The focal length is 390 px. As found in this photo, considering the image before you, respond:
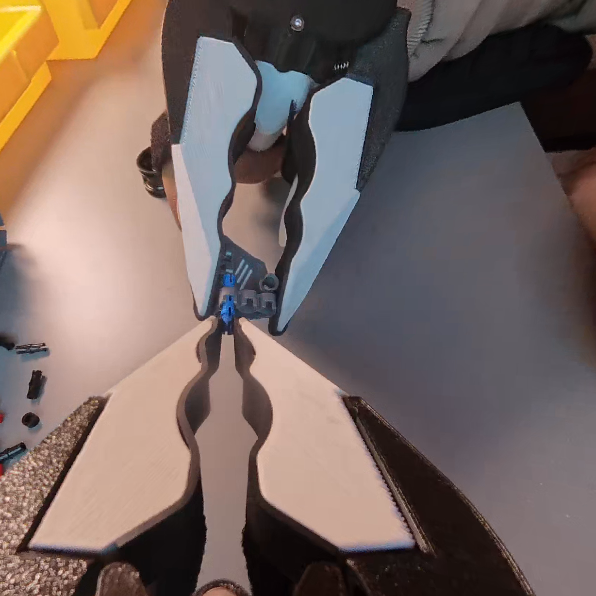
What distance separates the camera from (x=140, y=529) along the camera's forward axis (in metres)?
0.056

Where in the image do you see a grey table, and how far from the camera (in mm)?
(445,352), 213 mm

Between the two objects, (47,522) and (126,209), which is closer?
(47,522)

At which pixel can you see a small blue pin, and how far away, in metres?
[226, 309], 0.146 metres

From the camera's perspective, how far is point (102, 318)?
218 millimetres

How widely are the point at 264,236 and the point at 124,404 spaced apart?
7.30 inches

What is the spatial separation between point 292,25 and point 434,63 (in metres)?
0.179

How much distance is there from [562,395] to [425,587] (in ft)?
0.578

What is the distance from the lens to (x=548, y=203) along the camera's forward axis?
27.6cm

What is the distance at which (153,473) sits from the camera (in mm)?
68

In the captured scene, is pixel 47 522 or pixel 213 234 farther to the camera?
pixel 213 234

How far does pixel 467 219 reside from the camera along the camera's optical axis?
10.57 inches

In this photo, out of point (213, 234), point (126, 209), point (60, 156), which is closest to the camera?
point (213, 234)

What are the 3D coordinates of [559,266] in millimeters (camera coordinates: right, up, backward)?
(137, 13, -247)

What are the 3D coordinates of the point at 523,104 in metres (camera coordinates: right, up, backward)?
(0.155, 0.132, -0.343)

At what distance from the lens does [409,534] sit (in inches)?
2.54

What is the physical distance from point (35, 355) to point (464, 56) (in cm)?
34.6

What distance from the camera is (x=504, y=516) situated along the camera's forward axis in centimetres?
16.6

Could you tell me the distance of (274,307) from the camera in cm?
15.9
